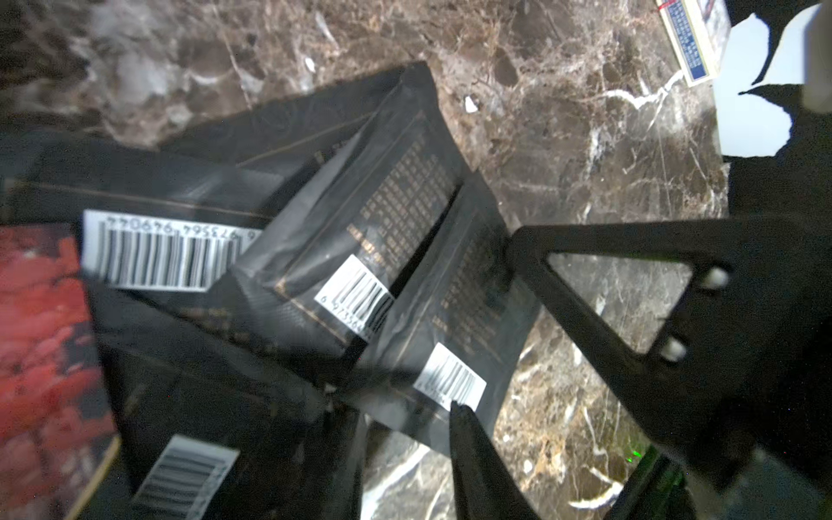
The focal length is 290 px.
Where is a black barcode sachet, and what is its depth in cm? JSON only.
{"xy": [148, 253], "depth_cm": 6.8}
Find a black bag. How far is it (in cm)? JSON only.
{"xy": [443, 354], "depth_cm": 10.5}
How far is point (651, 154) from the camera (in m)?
0.211
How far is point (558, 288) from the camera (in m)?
0.104
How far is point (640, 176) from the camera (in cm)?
20.2
